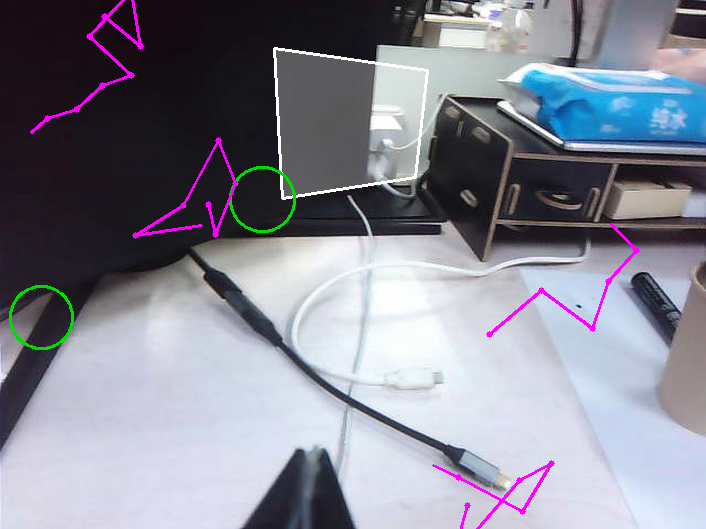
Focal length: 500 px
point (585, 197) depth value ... 47.4 cm
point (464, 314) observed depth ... 41.1 cm
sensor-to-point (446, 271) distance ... 47.2 cm
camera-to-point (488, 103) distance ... 58.8 cm
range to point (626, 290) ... 46.7 cm
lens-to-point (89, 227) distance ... 31.6 cm
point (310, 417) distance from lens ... 30.3 cm
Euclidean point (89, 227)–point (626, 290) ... 44.4 cm
